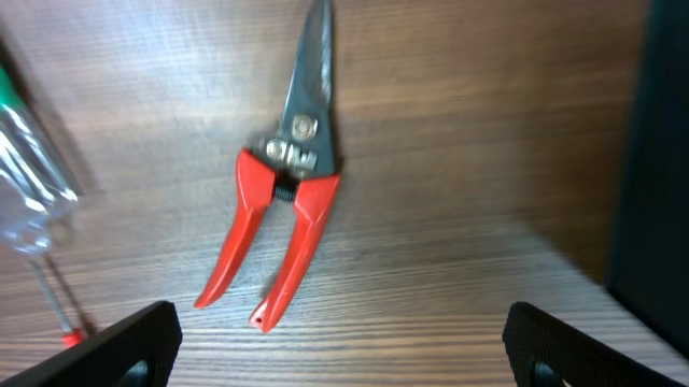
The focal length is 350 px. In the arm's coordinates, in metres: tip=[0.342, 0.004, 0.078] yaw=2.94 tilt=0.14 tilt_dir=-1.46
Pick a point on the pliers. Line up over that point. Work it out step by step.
Pliers: pixel (285, 171)
Going straight down, the gripper lands at: (350, 201)
Gap right in the picture ≈ -0.031 m
Gap up in the picture ≈ 0.018 m
Picture right, in the arm's axes = (cos(yaw), sin(yaw)) = (cos(2.94), sin(2.94)) = (-0.980, 0.200)
Picture up, in the arm's axes = (-sin(yaw), cos(yaw)) = (-0.200, -0.980)
Move = gap right · picture right + gap up · picture up = -0.031 · (-0.980, 0.200) + 0.018 · (-0.200, -0.980) = (0.027, -0.024) m
Target = tip + move = (0.342, 0.004) + (0.027, -0.024) = (0.369, -0.020) m
Distance to move = √(0.027² + (-0.024)²) = 0.036 m
Lined up to begin with (within 0.02 m)? 0.036 ≥ 0.02, so no
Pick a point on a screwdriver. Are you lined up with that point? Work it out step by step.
Screwdriver: pixel (72, 333)
Going straight down, the gripper lands at: (350, 201)
Gap right in the picture ≈ -0.169 m
Gap up in the picture ≈ -0.089 m
Picture right, in the arm's axes = (cos(yaw), sin(yaw)) = (cos(2.94), sin(2.94)) = (-0.980, 0.200)
Picture up, in the arm's axes = (-sin(yaw), cos(yaw)) = (-0.200, -0.980)
Move = gap right · picture right + gap up · picture up = -0.169 · (-0.980, 0.200) + (-0.089) · (-0.200, -0.980) = (0.183, 0.053) m
Target = tip + move = (0.342, 0.004) + (0.183, 0.053) = (0.525, 0.057) m
Distance to move = √(0.183² + 0.053²) = 0.191 m
Lined up (within 0.02 m)? 0.191 ≥ 0.02, so no
